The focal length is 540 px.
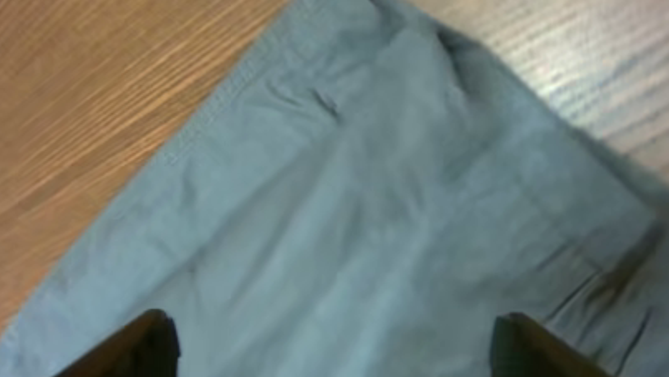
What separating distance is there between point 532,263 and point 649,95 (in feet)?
0.27

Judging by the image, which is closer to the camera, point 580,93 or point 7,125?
point 580,93

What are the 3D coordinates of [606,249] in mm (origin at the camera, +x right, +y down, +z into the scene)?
(111, 25, 221)

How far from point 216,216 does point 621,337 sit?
200 millimetres

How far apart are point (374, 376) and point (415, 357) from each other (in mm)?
23

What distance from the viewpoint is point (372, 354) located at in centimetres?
26.3

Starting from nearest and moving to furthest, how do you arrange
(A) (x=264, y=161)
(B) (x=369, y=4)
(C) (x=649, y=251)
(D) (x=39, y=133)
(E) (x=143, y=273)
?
(C) (x=649, y=251) < (B) (x=369, y=4) < (A) (x=264, y=161) < (E) (x=143, y=273) < (D) (x=39, y=133)

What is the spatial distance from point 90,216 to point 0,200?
8.6cm

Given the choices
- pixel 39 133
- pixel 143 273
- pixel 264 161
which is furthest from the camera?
pixel 39 133

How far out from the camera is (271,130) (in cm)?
28.1

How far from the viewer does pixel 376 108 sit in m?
0.26

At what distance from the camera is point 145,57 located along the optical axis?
12.40 inches

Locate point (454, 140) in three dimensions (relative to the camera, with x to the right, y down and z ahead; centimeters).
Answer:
(5.4, -2.2, 24.4)

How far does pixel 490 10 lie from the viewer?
0.23 meters

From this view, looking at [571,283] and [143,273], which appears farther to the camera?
[143,273]

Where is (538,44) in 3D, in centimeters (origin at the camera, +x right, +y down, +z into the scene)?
(8.8, -6.2, 22.8)

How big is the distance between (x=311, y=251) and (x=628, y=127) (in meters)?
0.15

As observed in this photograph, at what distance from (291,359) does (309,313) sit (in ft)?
0.09

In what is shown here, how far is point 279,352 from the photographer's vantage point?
28.3cm

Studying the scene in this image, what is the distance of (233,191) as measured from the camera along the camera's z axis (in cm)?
29.2

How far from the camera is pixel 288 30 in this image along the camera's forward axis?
0.28m

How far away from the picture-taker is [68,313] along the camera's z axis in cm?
34.3

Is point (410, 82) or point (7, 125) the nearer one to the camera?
point (410, 82)
